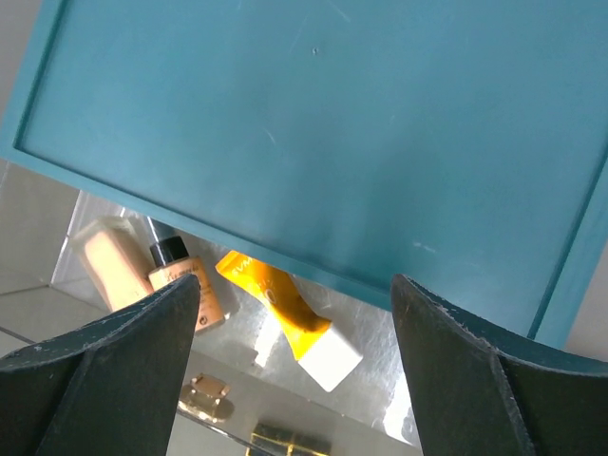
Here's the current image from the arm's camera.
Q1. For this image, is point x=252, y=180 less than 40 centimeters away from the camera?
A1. yes

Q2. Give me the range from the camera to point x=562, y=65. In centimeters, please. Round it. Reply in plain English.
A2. The distance from the camera to point x=562, y=65 is 18 centimeters.

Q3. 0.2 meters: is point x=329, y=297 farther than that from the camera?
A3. yes

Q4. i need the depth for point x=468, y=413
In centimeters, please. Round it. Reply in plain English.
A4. Point x=468, y=413 lies at roughly 8 centimeters from the camera.

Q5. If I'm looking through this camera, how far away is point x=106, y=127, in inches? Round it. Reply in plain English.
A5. Point x=106, y=127 has a depth from the camera of 8 inches.

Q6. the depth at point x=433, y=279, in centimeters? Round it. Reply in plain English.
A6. The camera sees point x=433, y=279 at a depth of 19 centimeters.

